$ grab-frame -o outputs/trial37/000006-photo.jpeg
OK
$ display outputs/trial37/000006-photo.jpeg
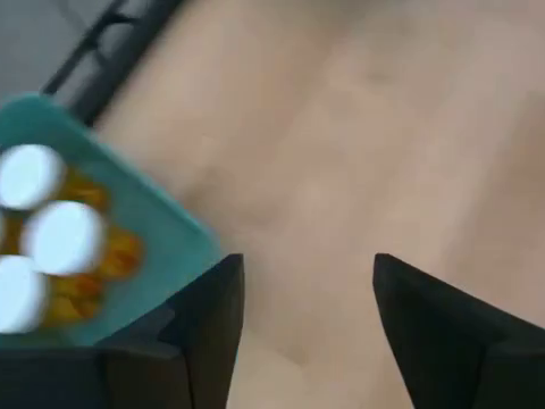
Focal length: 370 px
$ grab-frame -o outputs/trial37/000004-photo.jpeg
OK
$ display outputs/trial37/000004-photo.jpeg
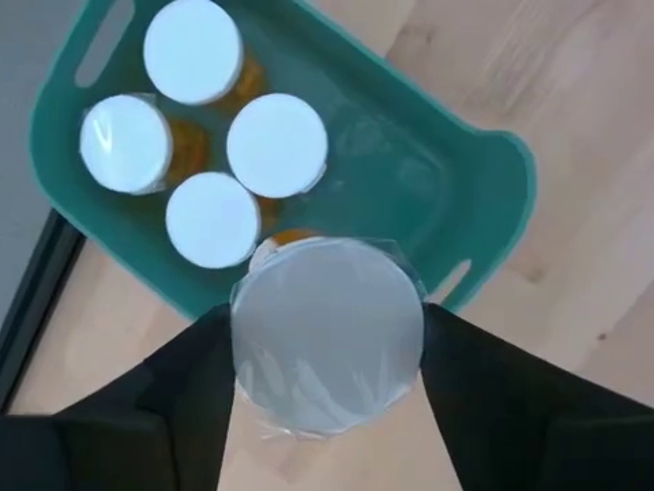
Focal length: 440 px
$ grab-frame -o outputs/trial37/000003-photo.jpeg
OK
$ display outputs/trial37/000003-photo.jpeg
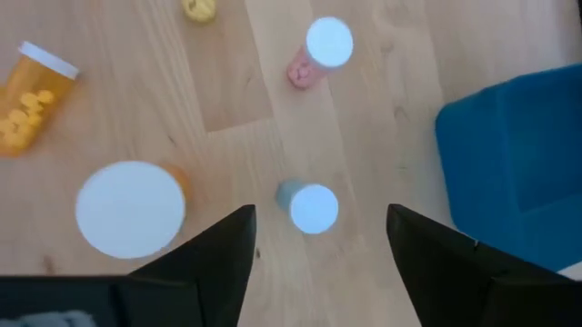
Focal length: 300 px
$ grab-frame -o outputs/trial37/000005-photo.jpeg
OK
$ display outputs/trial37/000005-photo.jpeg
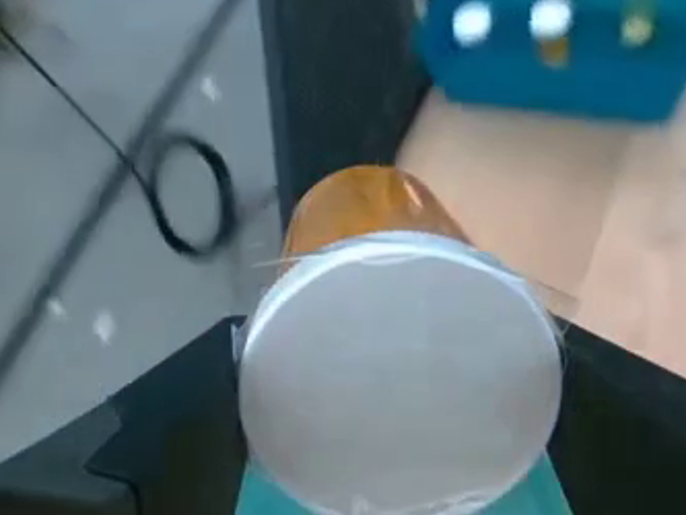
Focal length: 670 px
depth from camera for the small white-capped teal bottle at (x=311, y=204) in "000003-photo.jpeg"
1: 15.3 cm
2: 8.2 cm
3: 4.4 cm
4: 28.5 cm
1: 15.3 cm
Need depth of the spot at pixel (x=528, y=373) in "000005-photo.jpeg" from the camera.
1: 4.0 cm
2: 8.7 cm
2: 8.7 cm
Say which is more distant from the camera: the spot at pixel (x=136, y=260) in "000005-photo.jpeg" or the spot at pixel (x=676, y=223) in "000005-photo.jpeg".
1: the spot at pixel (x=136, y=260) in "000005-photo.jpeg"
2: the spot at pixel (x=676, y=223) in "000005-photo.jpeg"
1: the spot at pixel (x=136, y=260) in "000005-photo.jpeg"
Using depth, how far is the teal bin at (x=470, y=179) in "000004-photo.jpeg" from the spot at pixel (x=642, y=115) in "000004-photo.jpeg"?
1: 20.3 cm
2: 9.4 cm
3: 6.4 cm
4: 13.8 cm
2: 9.4 cm
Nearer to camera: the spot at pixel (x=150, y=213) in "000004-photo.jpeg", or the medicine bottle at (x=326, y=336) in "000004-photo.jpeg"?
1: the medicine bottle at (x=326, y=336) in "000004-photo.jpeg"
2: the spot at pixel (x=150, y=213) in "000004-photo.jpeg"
1: the medicine bottle at (x=326, y=336) in "000004-photo.jpeg"
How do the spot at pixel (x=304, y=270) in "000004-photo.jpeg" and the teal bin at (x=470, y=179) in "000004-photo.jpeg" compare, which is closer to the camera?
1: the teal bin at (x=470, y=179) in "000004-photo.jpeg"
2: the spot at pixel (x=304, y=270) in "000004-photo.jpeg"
2: the spot at pixel (x=304, y=270) in "000004-photo.jpeg"
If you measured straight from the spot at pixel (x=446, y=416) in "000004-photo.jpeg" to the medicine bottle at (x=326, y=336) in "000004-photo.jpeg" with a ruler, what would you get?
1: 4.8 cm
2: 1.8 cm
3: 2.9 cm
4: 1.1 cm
3: 2.9 cm
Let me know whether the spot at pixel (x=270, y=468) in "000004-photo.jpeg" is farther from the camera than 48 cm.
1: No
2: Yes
1: No
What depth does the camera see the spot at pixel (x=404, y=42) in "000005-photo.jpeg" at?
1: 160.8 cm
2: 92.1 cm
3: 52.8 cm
2: 92.1 cm
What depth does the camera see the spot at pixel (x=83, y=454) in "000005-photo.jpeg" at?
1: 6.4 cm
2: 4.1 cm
1: 6.4 cm
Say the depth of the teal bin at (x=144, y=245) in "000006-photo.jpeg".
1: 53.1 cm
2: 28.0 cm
2: 28.0 cm
